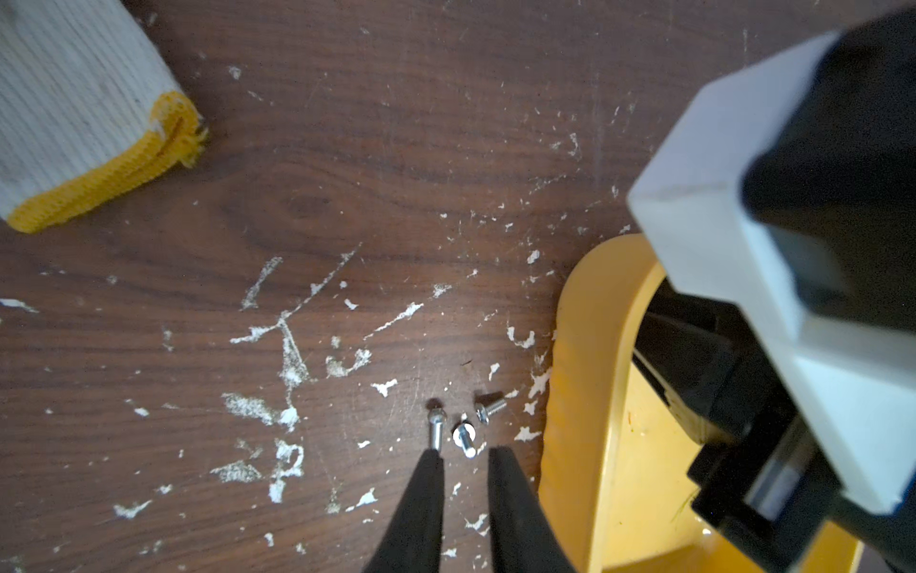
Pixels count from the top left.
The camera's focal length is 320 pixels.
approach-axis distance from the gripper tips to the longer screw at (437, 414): 0.054 m
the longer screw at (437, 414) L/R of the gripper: Left
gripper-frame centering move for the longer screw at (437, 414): Left 0.012 m and down 0.040 m
